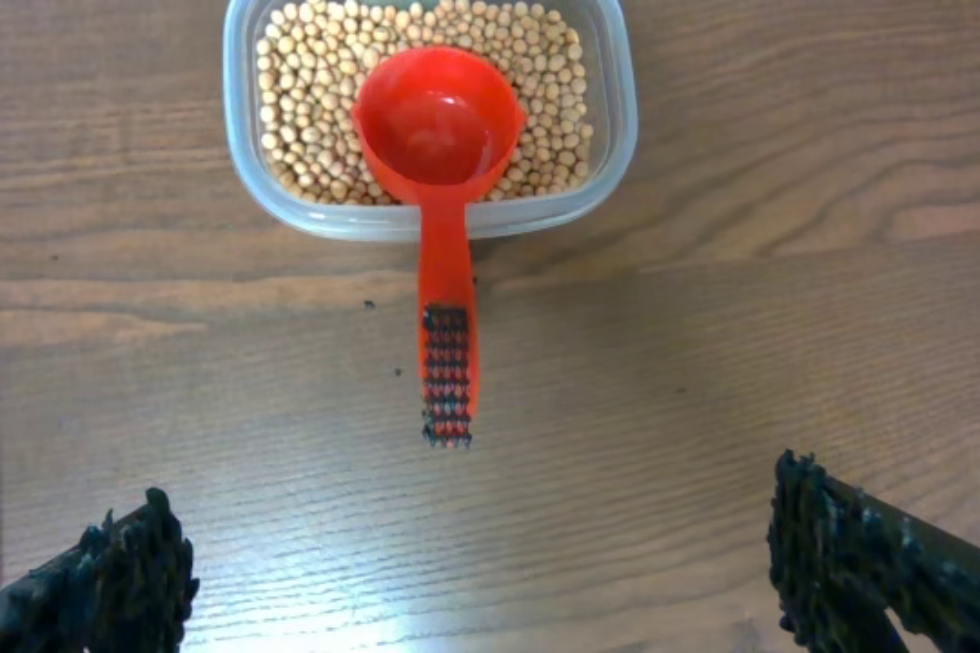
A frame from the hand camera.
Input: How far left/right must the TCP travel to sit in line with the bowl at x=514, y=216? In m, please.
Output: Right by 0.020m
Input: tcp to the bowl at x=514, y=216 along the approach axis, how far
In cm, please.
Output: 15.1cm
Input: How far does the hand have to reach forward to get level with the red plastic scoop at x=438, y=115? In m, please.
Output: 0.181m
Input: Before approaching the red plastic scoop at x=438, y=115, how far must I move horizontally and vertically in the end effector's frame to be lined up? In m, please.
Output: Left by 0.010m, up by 0.049m
